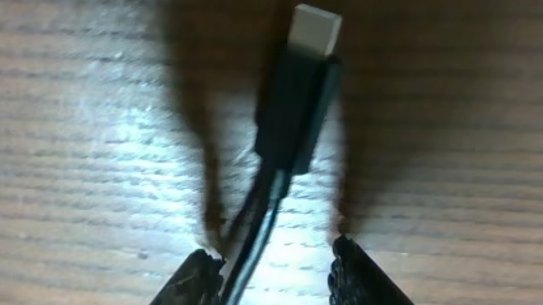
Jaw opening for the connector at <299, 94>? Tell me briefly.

Looks like 0.011 metres.

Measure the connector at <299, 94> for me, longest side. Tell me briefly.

It's about 0.031 metres long.

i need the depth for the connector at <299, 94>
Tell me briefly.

Roughly 0.076 metres.

